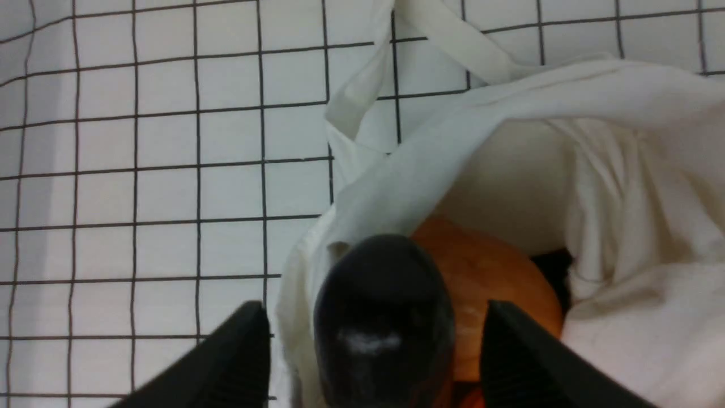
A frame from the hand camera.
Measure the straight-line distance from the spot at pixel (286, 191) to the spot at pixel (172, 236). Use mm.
87mm
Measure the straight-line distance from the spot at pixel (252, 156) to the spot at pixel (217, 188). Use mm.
33mm
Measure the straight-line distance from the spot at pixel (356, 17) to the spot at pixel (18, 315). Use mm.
321mm
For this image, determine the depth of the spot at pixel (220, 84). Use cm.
36.5cm
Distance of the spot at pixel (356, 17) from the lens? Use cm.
35.3cm
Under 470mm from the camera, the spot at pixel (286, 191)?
yes
